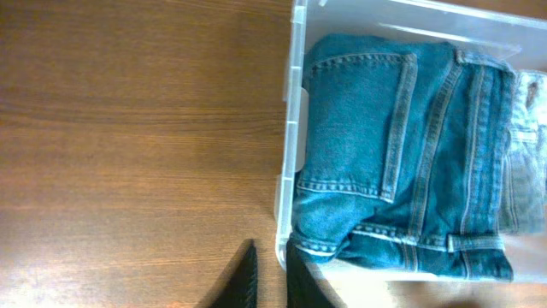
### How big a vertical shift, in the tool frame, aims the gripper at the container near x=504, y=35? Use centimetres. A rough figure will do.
Up: 6 centimeters.

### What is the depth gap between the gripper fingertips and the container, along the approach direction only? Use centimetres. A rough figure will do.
Approx. 16 centimeters.

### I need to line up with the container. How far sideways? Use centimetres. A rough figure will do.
Right: 18 centimeters.

